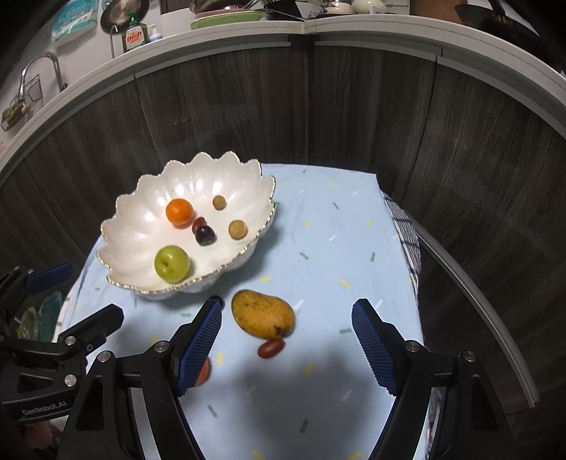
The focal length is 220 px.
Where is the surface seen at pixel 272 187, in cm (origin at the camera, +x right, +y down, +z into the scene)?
(-1.7, -7.6, 28.8)

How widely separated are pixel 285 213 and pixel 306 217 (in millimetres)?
34

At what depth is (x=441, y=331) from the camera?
15.16 inches

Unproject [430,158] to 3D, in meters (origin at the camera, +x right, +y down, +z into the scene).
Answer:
(0.246, -0.146, 0.292)

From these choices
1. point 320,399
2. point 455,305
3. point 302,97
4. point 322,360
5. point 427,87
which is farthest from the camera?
point 302,97

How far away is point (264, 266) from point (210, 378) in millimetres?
156

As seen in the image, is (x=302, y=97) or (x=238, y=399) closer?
(x=238, y=399)

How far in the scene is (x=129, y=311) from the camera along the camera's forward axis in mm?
239

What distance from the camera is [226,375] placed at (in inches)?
7.63

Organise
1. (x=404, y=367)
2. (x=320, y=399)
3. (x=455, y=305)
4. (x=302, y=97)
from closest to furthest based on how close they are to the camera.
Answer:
(x=404, y=367) < (x=320, y=399) < (x=455, y=305) < (x=302, y=97)

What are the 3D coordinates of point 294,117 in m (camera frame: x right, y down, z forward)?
(0.025, -0.371, 0.564)

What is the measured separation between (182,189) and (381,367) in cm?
40.5

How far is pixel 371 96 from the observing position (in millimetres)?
338

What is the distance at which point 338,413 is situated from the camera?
0.162 metres

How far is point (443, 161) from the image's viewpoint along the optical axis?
26.9 centimetres

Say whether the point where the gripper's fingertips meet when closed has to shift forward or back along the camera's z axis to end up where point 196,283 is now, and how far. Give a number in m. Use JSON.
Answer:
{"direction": "forward", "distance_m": 0.072}

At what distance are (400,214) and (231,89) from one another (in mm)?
479

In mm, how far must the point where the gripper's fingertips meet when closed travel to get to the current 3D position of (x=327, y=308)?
125

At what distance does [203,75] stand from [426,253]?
2.084 ft

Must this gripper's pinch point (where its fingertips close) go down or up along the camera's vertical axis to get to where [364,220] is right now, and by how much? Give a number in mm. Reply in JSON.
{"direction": "up", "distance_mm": 72}

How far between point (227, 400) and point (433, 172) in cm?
44.0

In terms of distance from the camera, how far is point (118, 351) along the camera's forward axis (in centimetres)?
20.0

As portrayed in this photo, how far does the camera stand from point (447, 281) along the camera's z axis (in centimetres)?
34.3

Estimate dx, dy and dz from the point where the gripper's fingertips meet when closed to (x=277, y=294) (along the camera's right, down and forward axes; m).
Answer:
(-0.012, 0.025, 0.127)

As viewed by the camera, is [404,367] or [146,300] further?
[146,300]

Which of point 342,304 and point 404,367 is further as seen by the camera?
point 342,304

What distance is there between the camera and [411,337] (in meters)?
0.200
